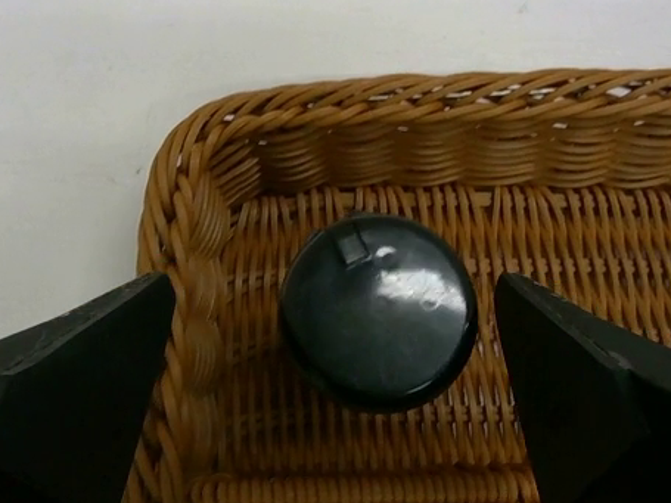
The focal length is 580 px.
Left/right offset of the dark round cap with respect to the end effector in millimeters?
right by 11 mm
